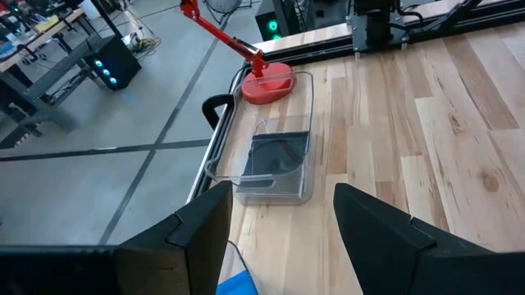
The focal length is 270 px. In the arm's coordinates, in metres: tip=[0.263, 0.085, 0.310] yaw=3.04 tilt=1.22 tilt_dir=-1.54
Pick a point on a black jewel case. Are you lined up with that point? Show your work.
Black jewel case: at (276, 155)
Where the gripper would land if lowered straight down: below the picture
Gap right in the picture: about -0.083 m
Gap up in the picture: about 0.322 m
Picture right, in the arm's axes = (cos(yaw), sin(yaw)) = (cos(3.04), sin(3.04)) = (-0.995, 0.101)
Picture up, in the arm's axes = (-sin(yaw), cos(yaw)) = (-0.101, -0.995)
Move = gap right * picture right + gap up * picture up = -0.083 * (-0.995, 0.101) + 0.322 * (-0.101, -0.995) = (0.050, -0.329) m
Target = tip + move = (0.263, 0.085) + (0.050, -0.329) = (0.313, -0.244) m
Length of the move = sqrt(0.050^2 + (-0.329)^2) = 0.333 m
Lined up (within 0.02 m)? 0.333 >= 0.02, so no
